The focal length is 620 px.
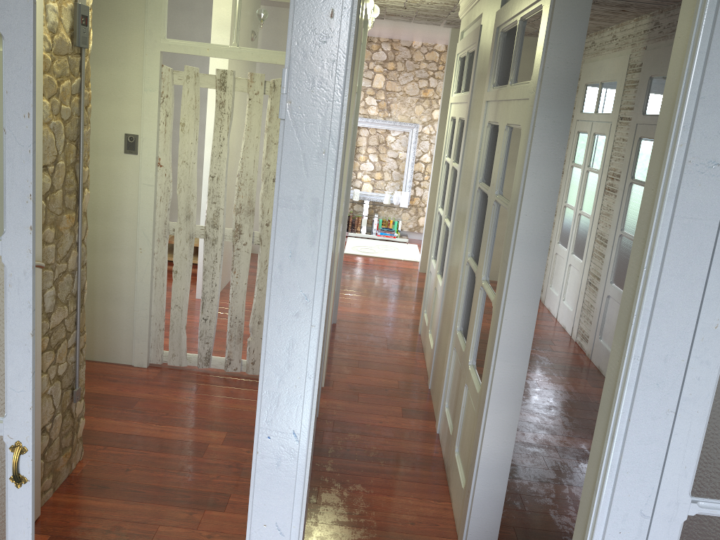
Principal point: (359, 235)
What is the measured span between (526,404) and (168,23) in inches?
231

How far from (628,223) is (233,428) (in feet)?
11.4

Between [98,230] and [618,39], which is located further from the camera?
[618,39]

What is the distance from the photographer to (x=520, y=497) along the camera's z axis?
339cm

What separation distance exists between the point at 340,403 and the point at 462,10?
321 centimetres

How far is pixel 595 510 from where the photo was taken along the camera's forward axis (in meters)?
1.46

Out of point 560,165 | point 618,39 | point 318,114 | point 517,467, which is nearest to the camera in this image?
point 318,114

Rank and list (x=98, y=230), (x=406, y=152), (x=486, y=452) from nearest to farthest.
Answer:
(x=486, y=452) < (x=98, y=230) < (x=406, y=152)

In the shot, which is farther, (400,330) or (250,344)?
(400,330)

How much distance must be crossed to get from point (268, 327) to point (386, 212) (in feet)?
27.9

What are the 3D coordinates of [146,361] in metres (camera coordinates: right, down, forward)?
(-1.51, 0.89, 4.42)

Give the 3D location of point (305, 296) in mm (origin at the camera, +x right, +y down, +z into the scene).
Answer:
(-117, 132, 1338)

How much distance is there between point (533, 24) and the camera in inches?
252

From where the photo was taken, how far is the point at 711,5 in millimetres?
1209

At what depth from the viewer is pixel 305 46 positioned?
1234 millimetres

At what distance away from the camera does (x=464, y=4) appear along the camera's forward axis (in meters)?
4.96

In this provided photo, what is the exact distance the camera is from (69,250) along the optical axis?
289 cm

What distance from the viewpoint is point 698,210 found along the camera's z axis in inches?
50.3

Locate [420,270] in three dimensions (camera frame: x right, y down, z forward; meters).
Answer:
(0.76, 0.45, 7.91)

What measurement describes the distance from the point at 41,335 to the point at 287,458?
172 centimetres

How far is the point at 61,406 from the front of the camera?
298cm

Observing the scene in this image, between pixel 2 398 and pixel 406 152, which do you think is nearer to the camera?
pixel 2 398

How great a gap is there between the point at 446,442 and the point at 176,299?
208 cm
